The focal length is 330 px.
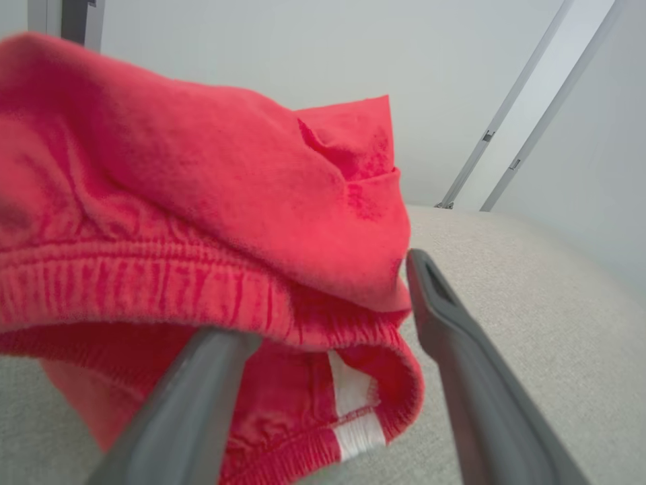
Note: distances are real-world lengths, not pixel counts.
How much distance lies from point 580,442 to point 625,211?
32.59 inches

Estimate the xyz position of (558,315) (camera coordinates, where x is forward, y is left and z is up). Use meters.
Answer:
(0.376, -0.284, -0.089)

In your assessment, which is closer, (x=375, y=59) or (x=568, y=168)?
(x=375, y=59)

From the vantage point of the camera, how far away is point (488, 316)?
316 millimetres

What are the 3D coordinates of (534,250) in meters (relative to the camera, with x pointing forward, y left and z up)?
(0.555, -0.373, -0.015)

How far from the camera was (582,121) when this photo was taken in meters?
0.85

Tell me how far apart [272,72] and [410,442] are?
572 millimetres

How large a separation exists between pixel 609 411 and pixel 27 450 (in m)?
0.40

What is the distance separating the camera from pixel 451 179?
1080 mm

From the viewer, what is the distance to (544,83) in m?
0.91

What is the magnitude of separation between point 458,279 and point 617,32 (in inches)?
36.77

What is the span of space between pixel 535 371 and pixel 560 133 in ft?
2.99

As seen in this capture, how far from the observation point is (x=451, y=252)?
0.42 meters

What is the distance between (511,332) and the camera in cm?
30.8

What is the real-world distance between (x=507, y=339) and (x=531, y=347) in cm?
2.8

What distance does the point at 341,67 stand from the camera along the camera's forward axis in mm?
622

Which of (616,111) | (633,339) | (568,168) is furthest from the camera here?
(568,168)

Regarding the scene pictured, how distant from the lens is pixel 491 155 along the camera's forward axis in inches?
41.98

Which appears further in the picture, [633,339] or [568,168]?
[568,168]

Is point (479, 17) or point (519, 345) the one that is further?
point (479, 17)

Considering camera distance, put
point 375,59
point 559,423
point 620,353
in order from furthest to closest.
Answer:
point 375,59 → point 620,353 → point 559,423

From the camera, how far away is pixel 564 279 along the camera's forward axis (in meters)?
0.49

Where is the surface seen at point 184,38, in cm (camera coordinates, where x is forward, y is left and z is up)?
(46.9, 19.7, 28.9)
